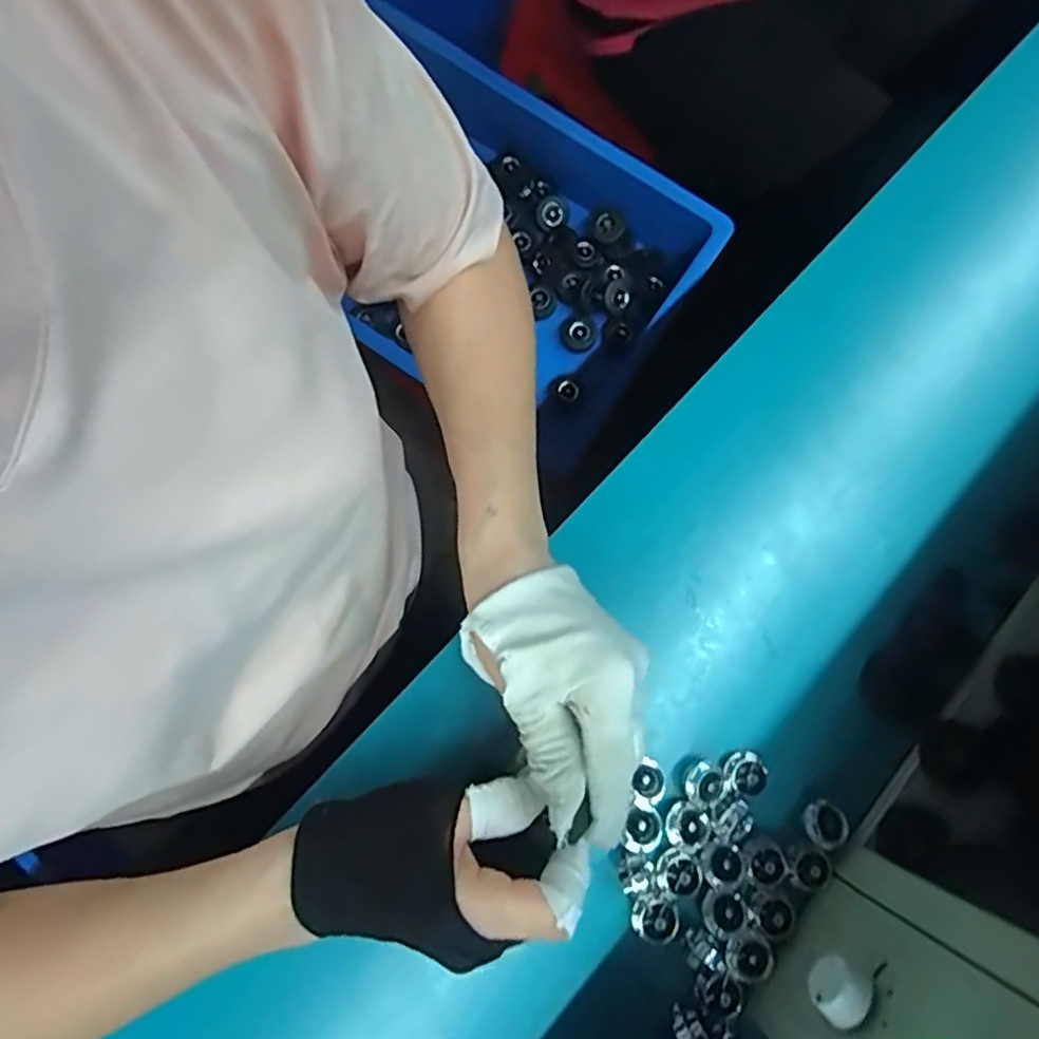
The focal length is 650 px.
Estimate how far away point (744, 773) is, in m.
0.361
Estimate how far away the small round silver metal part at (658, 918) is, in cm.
34.6
